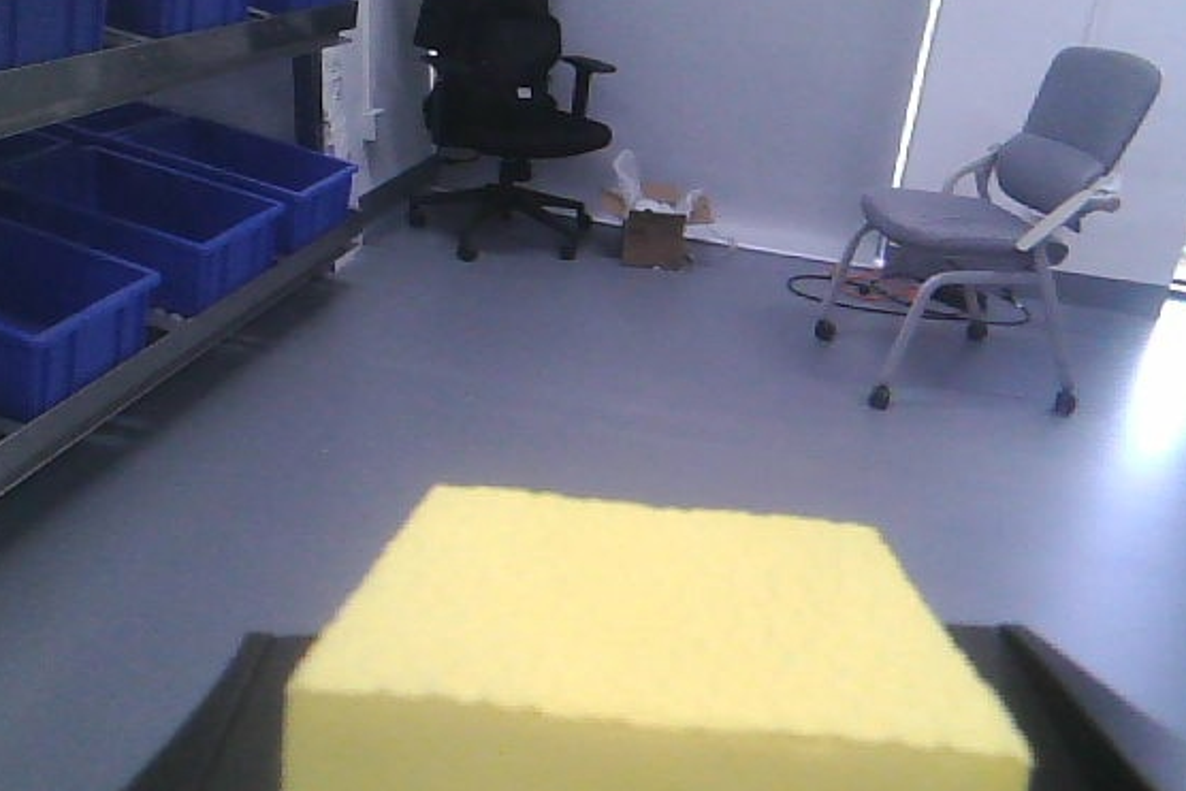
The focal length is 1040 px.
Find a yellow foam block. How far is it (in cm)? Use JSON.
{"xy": [596, 732], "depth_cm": 7.4}
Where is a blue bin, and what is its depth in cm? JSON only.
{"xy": [45, 337], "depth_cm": 164.3}
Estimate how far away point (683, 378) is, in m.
2.598
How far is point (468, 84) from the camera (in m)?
3.142
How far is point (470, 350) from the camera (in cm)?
262.9
